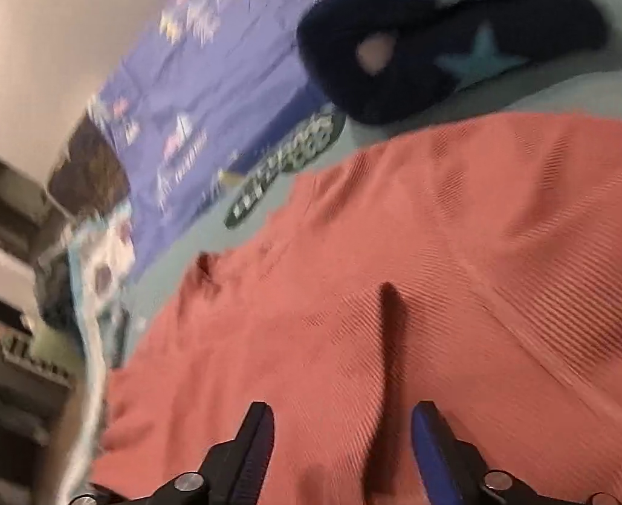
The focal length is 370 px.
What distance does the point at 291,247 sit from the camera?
8.99 inches

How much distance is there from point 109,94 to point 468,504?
53.68 inches

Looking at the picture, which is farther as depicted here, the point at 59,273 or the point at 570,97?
the point at 59,273

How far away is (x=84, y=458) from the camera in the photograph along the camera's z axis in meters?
0.733

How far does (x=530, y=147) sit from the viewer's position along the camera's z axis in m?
0.137

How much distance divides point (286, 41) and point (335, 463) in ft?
2.237

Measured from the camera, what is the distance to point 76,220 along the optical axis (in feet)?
4.001

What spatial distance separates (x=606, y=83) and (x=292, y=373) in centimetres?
22.7

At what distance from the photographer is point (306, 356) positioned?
0.541 feet

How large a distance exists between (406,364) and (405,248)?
0.055 meters

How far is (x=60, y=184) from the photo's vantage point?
1.213m

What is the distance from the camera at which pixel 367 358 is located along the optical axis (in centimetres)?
13.5

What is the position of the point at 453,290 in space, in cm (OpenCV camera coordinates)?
(5.2, 1.3, 12.9)

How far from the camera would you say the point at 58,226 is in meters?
3.150

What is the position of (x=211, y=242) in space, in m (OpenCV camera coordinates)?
(-0.100, -0.012, 0.369)

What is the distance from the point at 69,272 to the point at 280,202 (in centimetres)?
112.3

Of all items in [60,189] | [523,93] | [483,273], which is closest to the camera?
[483,273]

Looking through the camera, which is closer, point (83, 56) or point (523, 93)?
point (523, 93)

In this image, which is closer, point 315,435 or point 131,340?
point 315,435

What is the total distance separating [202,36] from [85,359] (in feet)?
3.568

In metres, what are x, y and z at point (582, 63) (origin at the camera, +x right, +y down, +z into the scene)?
(0.153, -0.122, 0.156)

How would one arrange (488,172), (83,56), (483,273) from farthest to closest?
(83,56) → (488,172) → (483,273)

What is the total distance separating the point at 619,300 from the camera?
0.253 ft
